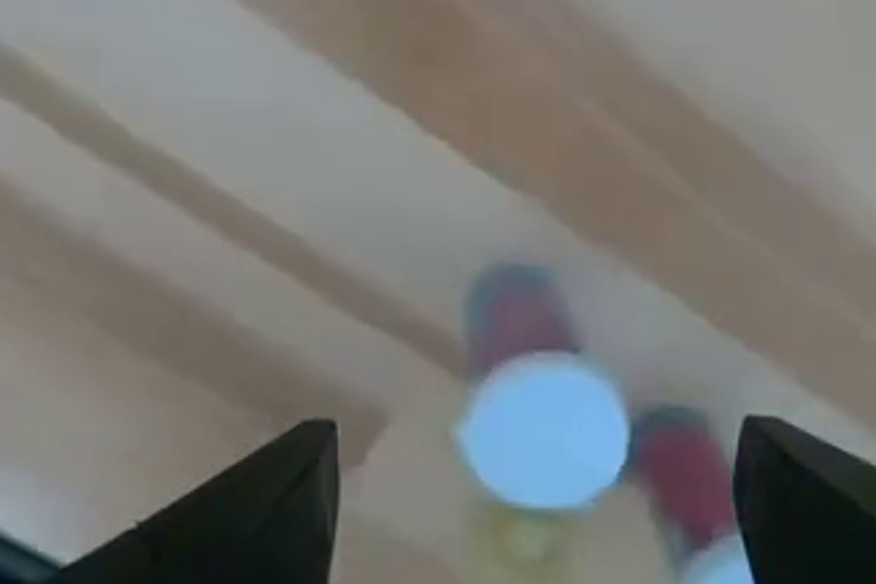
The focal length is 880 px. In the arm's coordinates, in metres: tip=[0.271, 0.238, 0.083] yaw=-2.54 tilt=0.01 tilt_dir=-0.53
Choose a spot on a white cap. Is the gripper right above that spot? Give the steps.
White cap: at (542, 433)
Spot straight below the gripper: (520, 357)
Error right in the picture ≈ 0.003 m
Error up in the picture ≈ -0.013 m
Picture right, in the arm's axes = (cos(yaw), sin(yaw)) = (cos(-2.54), sin(-2.54)) = (-0.824, -0.566)
Picture up, in the arm's axes = (-sin(yaw), cos(yaw)) = (0.566, -0.824)
Move = error right × picture right + error up × picture up = 0.003 × (-0.824, -0.566) + (-0.013) × (0.566, -0.824) = (-0.010, 0.009) m
Target = tip + move = (0.271, 0.238) + (-0.010, 0.009) = (0.261, 0.247) m
Distance to move = √((-0.010)² + 0.009²) = 0.013 m
Lined up (within 0.02 m)? 0.013 < 0.02, so yes
